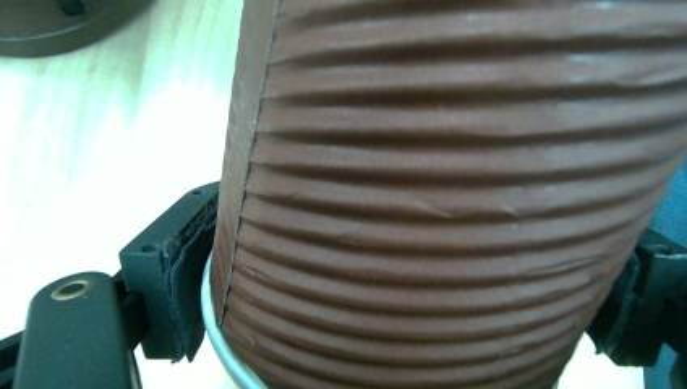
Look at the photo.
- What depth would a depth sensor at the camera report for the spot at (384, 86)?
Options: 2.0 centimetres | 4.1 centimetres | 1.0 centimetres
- 4.1 centimetres
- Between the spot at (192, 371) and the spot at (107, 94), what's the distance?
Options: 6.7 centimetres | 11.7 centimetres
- 11.7 centimetres
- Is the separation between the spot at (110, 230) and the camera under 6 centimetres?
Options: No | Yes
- No
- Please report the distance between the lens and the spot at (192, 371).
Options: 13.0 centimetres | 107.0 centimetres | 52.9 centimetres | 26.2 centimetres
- 13.0 centimetres
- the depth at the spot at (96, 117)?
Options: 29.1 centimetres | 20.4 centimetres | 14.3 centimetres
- 14.3 centimetres
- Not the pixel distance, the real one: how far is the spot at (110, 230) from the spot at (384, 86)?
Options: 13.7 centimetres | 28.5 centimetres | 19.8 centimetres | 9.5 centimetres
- 13.7 centimetres
